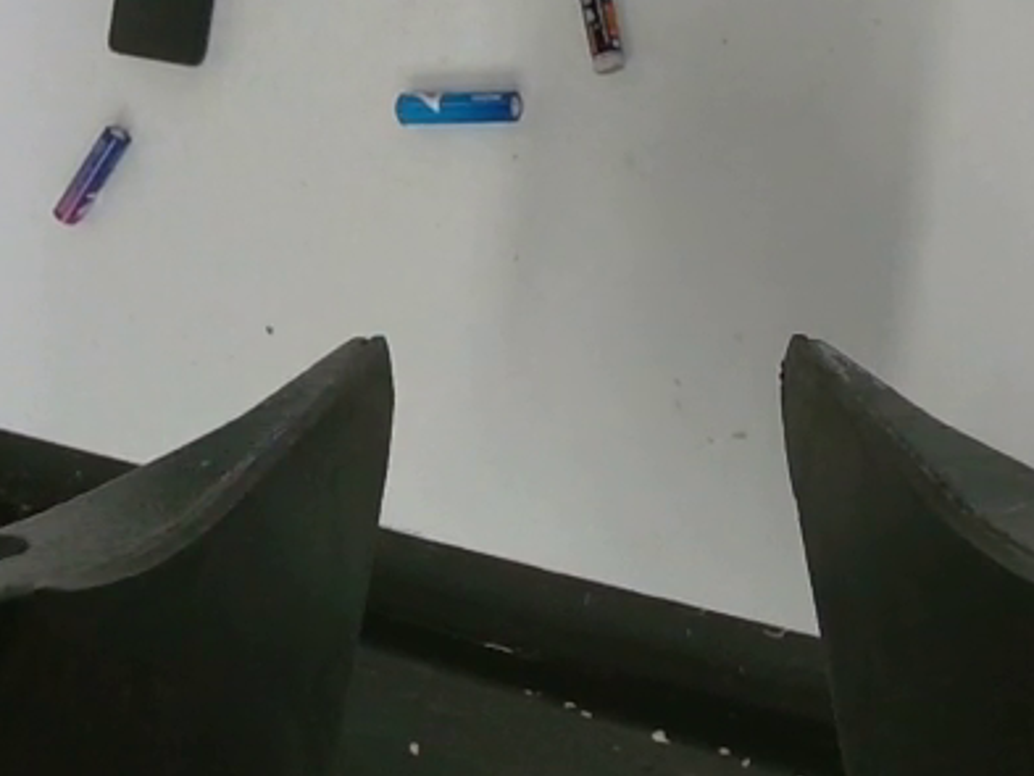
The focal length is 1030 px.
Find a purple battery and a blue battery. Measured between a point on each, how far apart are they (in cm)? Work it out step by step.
Purple battery: pixel (98, 167), depth ≈ 39.6 cm
Blue battery: pixel (419, 106), depth ≈ 34.2 cm
Difference across the image ≈ 13.5 cm
Depth difference = 39.6 - 34.2 = 5.4 cm
Distance = √(difference across the image² + depth difference²) = √(13.5² + 5.4²) = 14.5 cm
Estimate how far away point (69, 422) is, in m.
0.414
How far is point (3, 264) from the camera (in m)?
0.426
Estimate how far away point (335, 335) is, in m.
0.366
